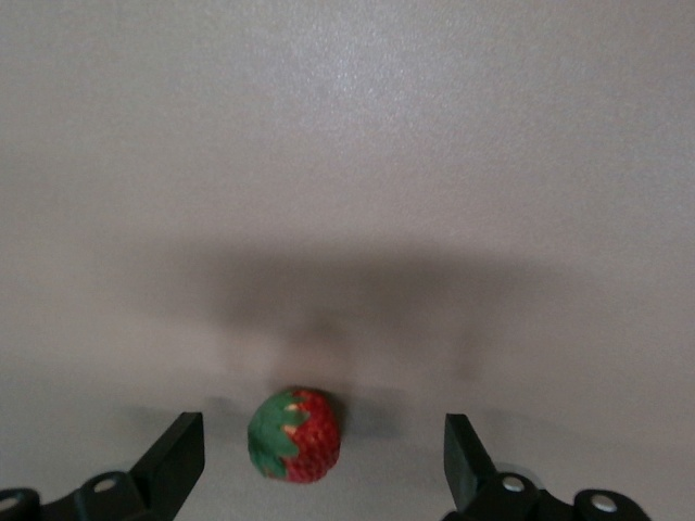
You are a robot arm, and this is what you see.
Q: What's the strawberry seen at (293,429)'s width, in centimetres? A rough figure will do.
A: Around 3 centimetres across.
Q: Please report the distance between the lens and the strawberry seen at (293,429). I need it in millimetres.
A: Somewhere near 140 millimetres.
